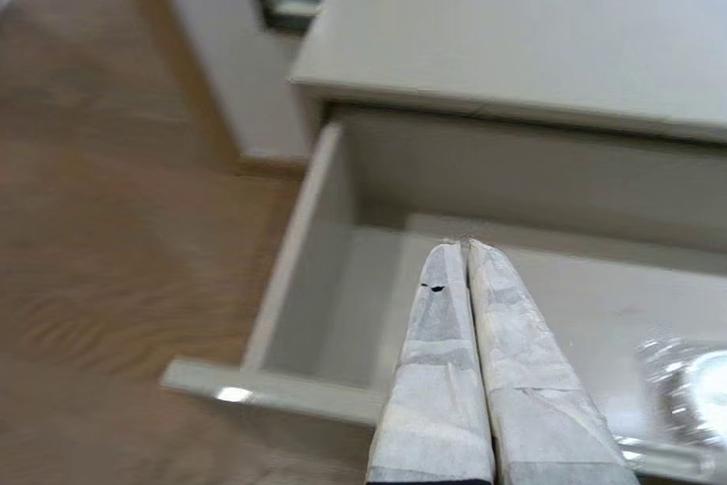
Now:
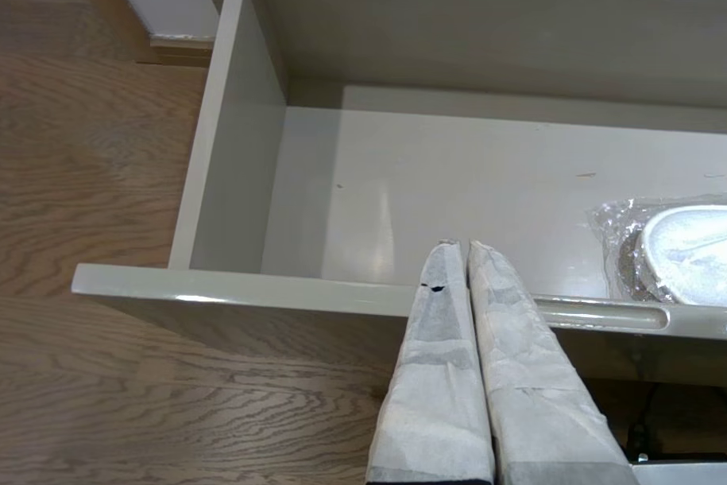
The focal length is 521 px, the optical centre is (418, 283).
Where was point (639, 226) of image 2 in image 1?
[680, 367]
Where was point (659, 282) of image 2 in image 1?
[702, 425]
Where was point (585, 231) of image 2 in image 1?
[625, 366]
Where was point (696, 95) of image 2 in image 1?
out of view
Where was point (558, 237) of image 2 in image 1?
[601, 369]
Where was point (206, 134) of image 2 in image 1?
[290, 252]
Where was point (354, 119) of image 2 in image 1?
[415, 244]
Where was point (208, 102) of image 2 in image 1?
[296, 225]
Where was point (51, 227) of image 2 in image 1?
[125, 311]
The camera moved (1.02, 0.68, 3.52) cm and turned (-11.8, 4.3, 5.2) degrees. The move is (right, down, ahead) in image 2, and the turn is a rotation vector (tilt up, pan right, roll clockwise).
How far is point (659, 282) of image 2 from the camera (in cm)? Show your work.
In image 1: (702, 425)
Lens distortion: small
Corrected for the turn = (702, 425) rotated by (11.8, -4.3, -5.2) degrees = (652, 289)
Shift in x = 652 - 659 = -7 px, too small to triangulate
Depth ~ 49.1 cm
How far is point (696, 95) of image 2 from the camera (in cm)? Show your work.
In image 1: out of view, so can't triangulate
Depth ~ 56.6 cm
